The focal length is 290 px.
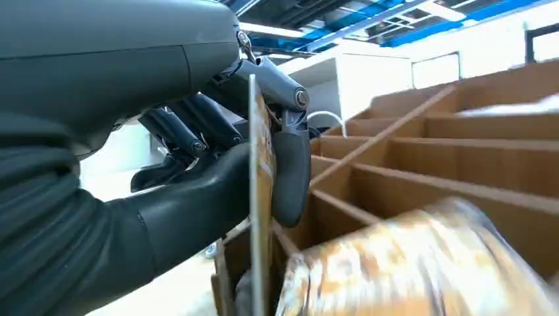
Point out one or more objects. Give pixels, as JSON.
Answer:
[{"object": "card", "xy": [259, 198]}]

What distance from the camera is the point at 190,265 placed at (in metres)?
0.259
